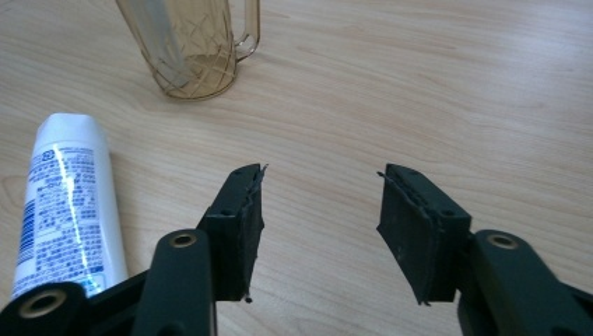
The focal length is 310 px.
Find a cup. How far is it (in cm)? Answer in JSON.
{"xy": [182, 30], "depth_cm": 21.1}
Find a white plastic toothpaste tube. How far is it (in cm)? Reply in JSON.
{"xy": [70, 251], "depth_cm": 14.4}
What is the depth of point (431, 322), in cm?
14.5
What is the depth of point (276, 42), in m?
0.303
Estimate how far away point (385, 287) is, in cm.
15.6
